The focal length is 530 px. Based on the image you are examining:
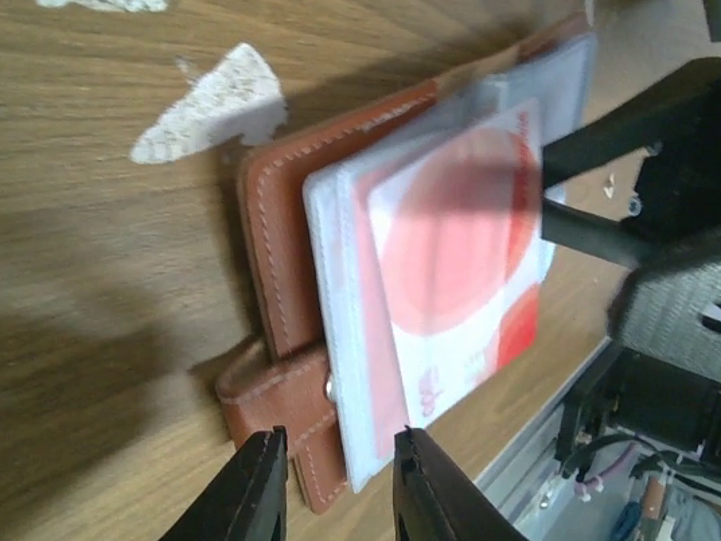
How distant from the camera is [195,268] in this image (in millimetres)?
98

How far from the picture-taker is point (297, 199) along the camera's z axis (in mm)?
99

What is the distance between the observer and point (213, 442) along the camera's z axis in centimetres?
11.2

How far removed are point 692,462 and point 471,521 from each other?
396mm

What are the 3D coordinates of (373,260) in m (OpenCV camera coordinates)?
(0.003, -0.002, 0.112)

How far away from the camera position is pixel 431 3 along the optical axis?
5.32 inches

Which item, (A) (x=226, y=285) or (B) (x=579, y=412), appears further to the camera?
(B) (x=579, y=412)

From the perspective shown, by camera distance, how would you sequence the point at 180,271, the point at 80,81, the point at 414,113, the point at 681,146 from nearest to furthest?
the point at 80,81, the point at 180,271, the point at 414,113, the point at 681,146

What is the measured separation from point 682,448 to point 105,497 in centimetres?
40.1

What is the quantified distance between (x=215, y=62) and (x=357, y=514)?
5.58 inches

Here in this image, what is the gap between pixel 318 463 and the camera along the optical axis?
13.4cm

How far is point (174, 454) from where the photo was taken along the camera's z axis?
10.5 centimetres

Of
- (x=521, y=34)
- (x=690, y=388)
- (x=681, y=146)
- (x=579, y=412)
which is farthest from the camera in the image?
(x=690, y=388)

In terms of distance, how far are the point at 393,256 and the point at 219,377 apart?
0.04m

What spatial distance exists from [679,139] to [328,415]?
0.13 meters

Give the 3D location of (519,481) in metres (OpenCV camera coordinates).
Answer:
(0.093, 0.123, 0.312)

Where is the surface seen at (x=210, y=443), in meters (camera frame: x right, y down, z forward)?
(-0.032, 0.037, 0.112)

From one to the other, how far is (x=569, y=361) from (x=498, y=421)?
101 mm

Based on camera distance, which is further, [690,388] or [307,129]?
[690,388]

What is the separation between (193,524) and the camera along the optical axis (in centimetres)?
6.1

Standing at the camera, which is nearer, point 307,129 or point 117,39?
point 117,39

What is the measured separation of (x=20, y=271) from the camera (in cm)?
7.4

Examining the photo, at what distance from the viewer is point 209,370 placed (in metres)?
0.11
